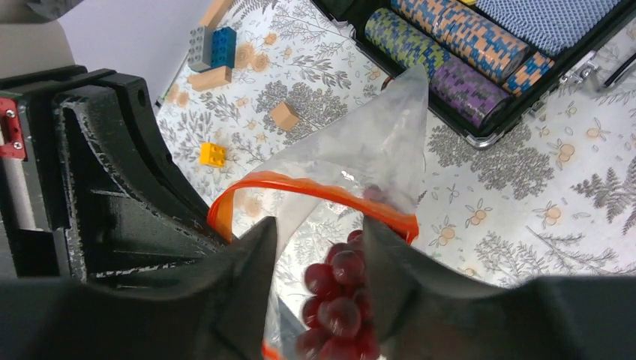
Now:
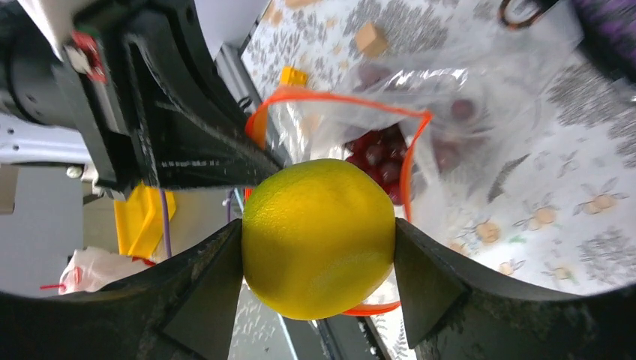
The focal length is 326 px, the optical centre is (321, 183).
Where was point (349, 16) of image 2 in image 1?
[259, 96]
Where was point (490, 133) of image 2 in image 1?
[396, 179]
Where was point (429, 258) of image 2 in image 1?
on the gripper
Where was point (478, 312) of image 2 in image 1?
on the gripper
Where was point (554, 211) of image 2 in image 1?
[453, 228]
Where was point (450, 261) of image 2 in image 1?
on the gripper
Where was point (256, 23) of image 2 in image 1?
[158, 104]
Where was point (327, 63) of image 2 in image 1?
[244, 136]
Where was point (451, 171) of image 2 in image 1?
hidden
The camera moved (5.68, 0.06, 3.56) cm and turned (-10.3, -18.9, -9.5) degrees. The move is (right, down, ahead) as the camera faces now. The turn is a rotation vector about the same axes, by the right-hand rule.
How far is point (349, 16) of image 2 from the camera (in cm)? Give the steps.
Same point in image 1: (259, 96)
Lens distortion: small
Corrected for the turn = (259, 96) rotated by (10.3, 18.9, 9.5) degrees = (388, 29)
Parallax in x = 388 − 349 = 39 px
Pixels from centre = 388 − 321 = 67 px
Depth = (focal length × move right − pixels from centre × move ahead) / parallax = (326 × 5.68 − 67 × 3.56) / 39 = (1851.68 − 238.52) / 39 = 1613.16 / 39 = 41.4 cm
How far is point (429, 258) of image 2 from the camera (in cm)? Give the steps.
Same point in image 1: it moves with the camera, so can't triangulate
Depth by eye ≈ 9.4 cm
